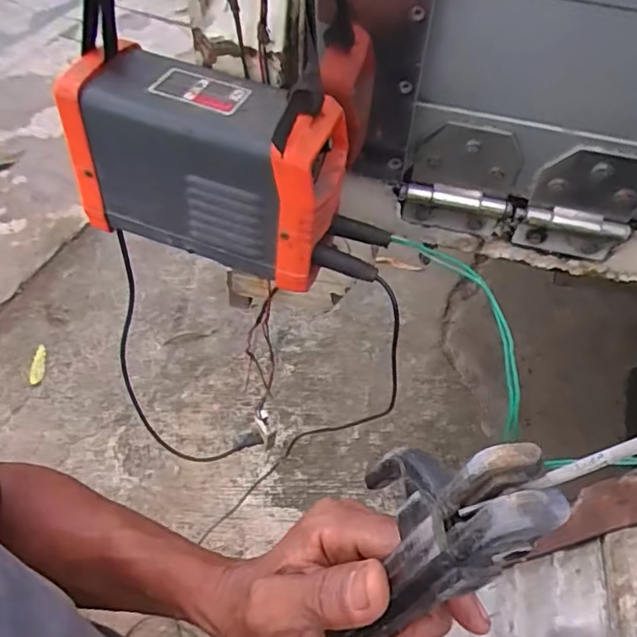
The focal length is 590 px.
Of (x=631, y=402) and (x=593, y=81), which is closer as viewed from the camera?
(x=593, y=81)

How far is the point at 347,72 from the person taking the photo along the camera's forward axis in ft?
1.770

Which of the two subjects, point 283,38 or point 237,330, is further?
point 237,330

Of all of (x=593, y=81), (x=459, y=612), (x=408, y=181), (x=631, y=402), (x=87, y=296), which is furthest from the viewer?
(x=87, y=296)

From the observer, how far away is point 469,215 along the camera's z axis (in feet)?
2.062

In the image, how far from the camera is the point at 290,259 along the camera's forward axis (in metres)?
0.552

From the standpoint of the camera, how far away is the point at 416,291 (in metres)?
2.092

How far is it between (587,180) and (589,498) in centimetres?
30.3

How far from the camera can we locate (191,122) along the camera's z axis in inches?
19.64

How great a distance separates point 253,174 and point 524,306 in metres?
1.657

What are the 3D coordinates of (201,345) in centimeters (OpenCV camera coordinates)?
(-41.3, 9.5, 207.4)

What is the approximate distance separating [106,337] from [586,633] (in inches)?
81.69

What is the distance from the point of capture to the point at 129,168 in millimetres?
540

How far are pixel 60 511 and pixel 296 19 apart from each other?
0.453 m

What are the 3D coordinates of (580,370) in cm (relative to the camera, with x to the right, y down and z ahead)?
(85.1, 16.8, 190.3)

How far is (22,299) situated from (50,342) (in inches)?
13.34

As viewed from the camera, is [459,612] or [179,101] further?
[179,101]

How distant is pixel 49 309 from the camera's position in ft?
7.800

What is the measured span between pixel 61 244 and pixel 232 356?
4.034ft

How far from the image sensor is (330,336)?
2.016 metres

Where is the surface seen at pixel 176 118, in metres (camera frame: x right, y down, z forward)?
(-0.120, -0.170, 0.498)

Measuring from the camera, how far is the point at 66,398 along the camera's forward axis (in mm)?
2019

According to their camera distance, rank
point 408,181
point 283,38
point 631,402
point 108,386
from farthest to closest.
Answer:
point 108,386 → point 631,402 → point 408,181 → point 283,38
